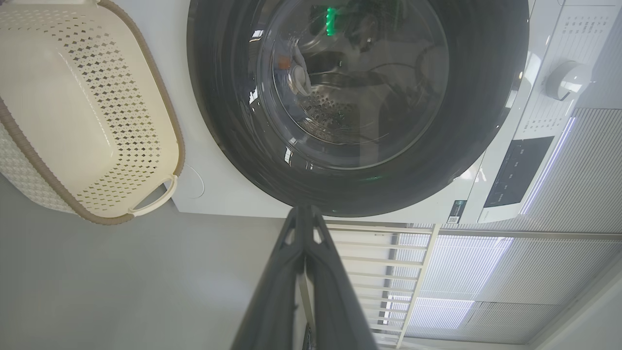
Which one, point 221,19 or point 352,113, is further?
point 352,113

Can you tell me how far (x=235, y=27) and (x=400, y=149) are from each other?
0.312 meters

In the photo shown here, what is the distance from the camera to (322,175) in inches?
17.21

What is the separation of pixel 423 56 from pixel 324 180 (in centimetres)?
24.9

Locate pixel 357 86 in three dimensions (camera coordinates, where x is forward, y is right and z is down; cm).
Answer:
(40.7, 7.9, -14.2)

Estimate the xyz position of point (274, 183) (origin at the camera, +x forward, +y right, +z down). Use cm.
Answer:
(43.9, -6.7, 2.6)

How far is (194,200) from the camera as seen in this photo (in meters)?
0.562

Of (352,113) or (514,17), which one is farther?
(352,113)

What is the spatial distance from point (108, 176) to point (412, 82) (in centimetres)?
55.1

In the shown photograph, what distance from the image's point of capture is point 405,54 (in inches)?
13.98

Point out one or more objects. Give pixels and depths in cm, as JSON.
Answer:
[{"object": "knob", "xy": [565, 80], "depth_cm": 31.7}]

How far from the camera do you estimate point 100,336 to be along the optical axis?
1.343 feet

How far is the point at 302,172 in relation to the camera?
0.437 m

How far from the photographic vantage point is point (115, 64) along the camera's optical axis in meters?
0.378

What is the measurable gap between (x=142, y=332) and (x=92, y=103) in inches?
18.94

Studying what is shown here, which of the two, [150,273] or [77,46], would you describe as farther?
[150,273]

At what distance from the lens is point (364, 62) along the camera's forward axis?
384mm

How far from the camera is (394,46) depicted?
357 millimetres
